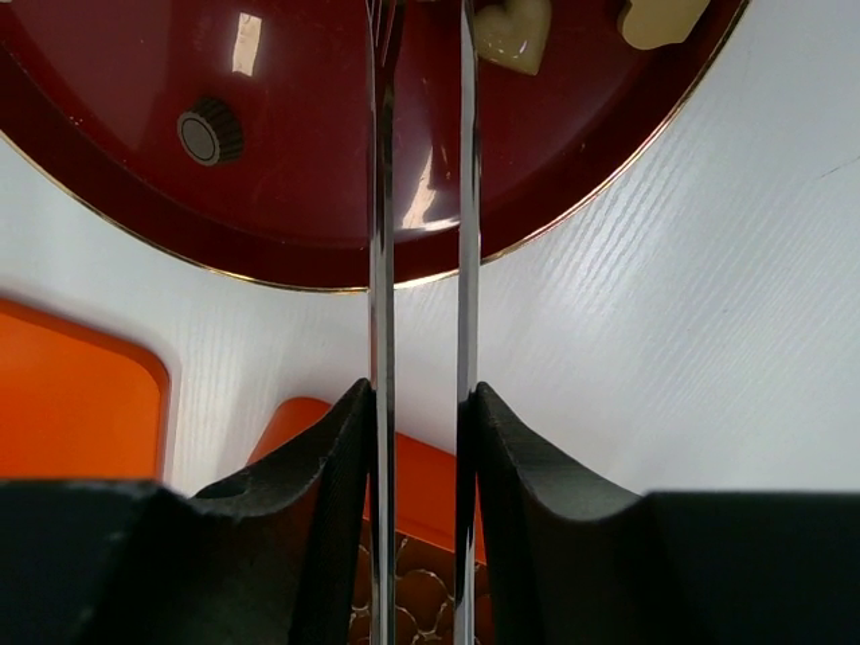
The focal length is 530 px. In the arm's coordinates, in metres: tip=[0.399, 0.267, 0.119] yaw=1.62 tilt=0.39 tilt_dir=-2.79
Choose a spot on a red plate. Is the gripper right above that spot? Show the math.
Red plate: pixel (100, 74)
Spot straight below the gripper: (448, 278)
Error right in the image ~ -0.144 m
Error up in the image ~ 0.073 m
Image right, in the arm's axes = (cos(yaw), sin(yaw)) = (cos(1.62), sin(1.62)) = (-0.049, 0.999)
Image up, in the arm's axes = (-sin(yaw), cos(yaw)) = (-0.999, -0.049)
Move = error right * image right + error up * image up = -0.144 * (-0.049, 0.999) + 0.073 * (-0.999, -0.049) = (-0.066, -0.147) m
New position = tip + move = (0.399, 0.267) + (-0.066, -0.147) = (0.333, 0.120) m
Distance to move = sqrt((-0.066)**2 + (-0.147)**2) = 0.161 m
Lined up (within 0.02 m)? 0.161 >= 0.02, so no
